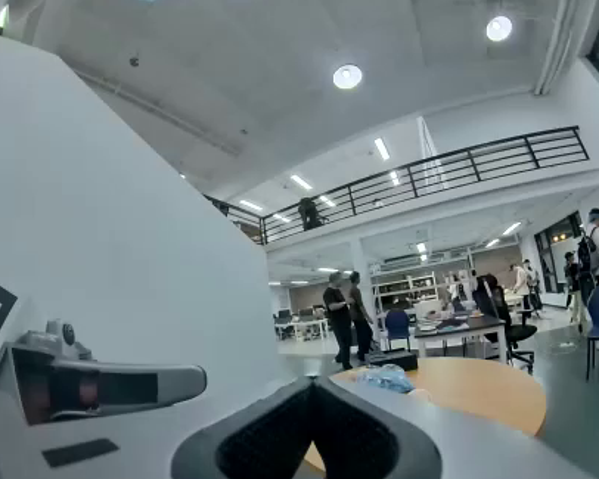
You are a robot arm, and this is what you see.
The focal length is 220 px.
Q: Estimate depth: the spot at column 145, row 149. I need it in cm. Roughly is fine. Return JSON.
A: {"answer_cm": 194}
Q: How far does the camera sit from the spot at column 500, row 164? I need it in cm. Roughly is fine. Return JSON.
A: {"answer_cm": 323}
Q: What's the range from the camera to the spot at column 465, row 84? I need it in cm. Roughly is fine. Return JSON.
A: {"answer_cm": 350}
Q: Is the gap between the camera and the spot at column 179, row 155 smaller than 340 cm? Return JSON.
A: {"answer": false}
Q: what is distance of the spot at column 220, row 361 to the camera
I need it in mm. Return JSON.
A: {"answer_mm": 2087}
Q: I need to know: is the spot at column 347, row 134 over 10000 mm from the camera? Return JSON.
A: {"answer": false}
